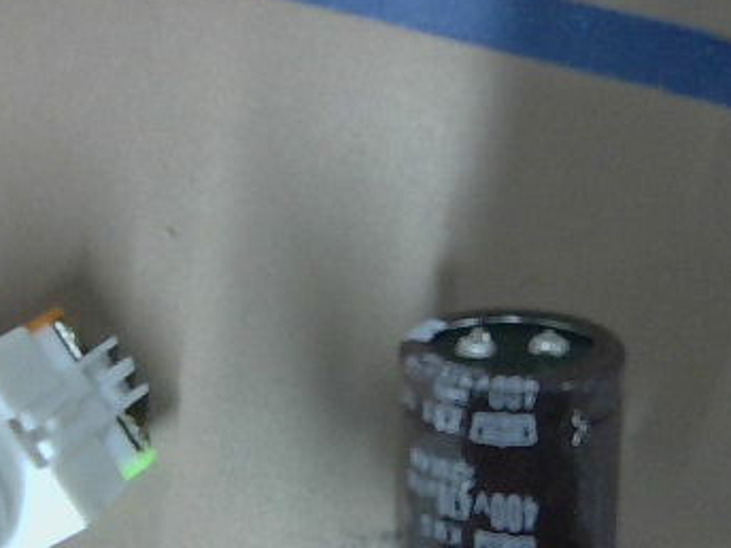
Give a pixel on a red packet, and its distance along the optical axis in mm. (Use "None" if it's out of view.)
None
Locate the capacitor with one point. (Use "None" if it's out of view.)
(511, 472)
